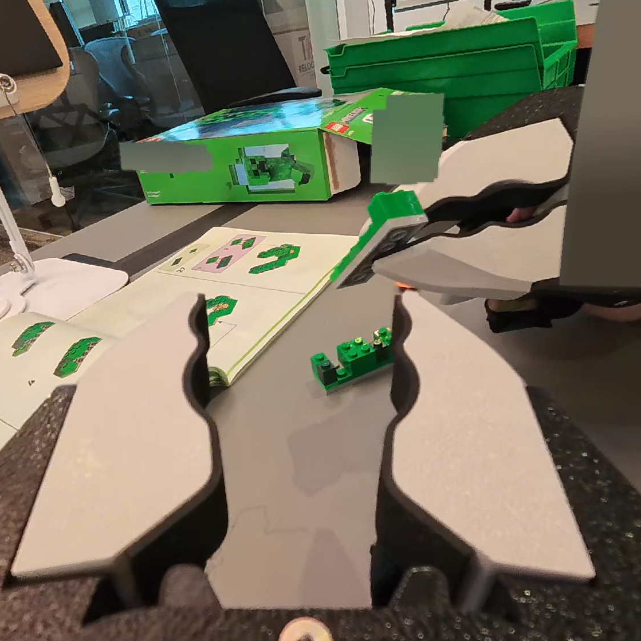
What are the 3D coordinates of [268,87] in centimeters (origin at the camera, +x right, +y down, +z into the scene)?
(-17.0, -72.5, 144.6)

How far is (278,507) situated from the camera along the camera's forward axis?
0.639ft

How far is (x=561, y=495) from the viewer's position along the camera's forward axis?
0.236 ft

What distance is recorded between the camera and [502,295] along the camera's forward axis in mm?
176

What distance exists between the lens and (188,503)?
0.067 m

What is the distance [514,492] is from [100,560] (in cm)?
6.1

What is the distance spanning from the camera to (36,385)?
0.848ft

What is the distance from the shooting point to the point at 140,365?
0.095 meters

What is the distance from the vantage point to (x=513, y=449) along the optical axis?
0.080 metres

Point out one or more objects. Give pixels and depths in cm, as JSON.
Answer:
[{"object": "open instruction booklet", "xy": [269, 271], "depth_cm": 38.3}, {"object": "green set box", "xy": [251, 164], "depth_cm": 51.4}]

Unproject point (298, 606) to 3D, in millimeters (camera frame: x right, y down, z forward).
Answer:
(-9, 101, 160)

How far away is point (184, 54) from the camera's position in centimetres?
120.0
